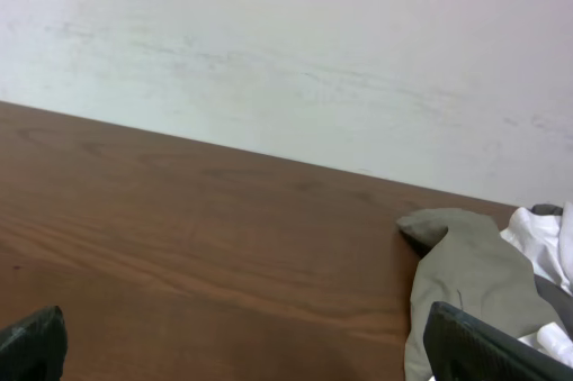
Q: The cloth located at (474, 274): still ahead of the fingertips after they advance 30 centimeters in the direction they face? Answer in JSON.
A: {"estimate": false}
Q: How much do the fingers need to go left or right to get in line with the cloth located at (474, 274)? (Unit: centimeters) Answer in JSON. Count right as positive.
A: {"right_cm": 19.3}
